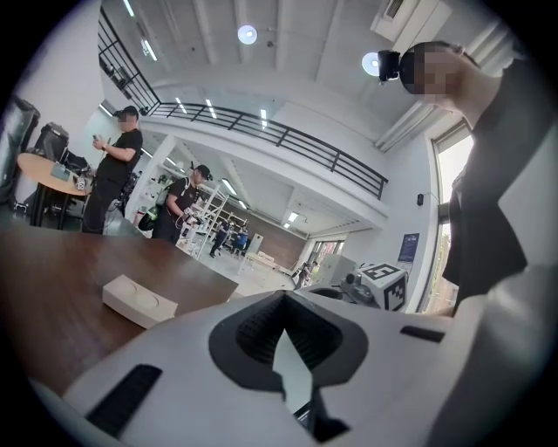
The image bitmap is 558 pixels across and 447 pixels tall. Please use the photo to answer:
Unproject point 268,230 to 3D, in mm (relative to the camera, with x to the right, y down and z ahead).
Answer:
(-571, 308, 5641)

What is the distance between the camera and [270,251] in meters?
5.528

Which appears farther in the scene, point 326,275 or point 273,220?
point 273,220

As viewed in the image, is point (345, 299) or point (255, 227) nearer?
point (345, 299)

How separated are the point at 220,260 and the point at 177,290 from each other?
169.93 inches

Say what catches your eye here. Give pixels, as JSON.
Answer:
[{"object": "box", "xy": [139, 301]}, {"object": "table", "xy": [53, 288]}]

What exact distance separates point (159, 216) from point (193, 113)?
11.648 feet

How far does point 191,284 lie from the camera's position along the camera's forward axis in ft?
2.110

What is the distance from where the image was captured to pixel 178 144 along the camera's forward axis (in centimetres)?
288.2

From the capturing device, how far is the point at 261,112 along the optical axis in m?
4.506

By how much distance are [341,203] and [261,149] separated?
1.747 m

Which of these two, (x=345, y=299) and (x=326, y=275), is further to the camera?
(x=326, y=275)

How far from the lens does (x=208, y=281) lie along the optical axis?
2.578 feet

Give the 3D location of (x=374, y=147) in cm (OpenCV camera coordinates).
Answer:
(252.5, -206.0, 285.0)

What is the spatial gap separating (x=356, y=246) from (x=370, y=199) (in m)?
1.228

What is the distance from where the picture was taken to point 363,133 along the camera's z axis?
281.2 centimetres

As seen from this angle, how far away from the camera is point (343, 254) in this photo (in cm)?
328.8

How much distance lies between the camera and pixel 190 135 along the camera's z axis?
7.494 feet
